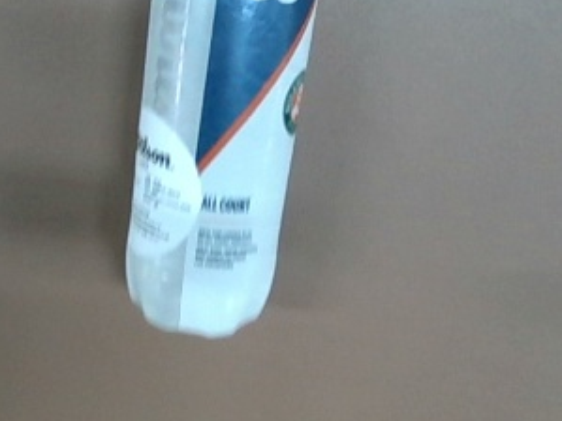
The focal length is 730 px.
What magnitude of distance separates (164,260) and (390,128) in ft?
0.46

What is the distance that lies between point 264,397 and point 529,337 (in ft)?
0.52

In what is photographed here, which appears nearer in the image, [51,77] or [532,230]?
[51,77]

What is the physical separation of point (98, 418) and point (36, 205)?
0.461 ft

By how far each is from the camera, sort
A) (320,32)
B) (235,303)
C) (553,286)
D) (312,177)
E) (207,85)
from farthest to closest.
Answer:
(553,286), (312,177), (320,32), (235,303), (207,85)

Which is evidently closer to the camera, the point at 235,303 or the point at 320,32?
the point at 235,303

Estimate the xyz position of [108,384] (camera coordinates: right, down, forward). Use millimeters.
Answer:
(-105, 105, 433)

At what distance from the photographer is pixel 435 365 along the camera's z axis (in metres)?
0.43

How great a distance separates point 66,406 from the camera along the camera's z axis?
43.8 centimetres

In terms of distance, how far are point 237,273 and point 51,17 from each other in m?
0.16

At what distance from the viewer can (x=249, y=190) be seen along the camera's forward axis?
0.32 meters

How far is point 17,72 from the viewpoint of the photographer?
0.37 m

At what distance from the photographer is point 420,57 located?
0.38 meters

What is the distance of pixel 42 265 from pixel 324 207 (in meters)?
0.16

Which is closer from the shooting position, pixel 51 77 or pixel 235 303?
pixel 235 303

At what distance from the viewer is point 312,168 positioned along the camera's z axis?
393 millimetres

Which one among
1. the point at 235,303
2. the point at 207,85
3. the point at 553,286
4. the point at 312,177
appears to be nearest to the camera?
the point at 207,85

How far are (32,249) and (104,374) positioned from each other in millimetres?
89

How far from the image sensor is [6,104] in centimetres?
37.5

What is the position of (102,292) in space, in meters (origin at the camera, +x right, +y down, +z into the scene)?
(-0.103, 0.047, 0.413)

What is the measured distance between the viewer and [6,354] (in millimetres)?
424

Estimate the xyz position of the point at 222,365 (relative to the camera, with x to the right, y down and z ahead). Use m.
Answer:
(-0.035, 0.092, 0.431)

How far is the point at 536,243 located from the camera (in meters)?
0.41
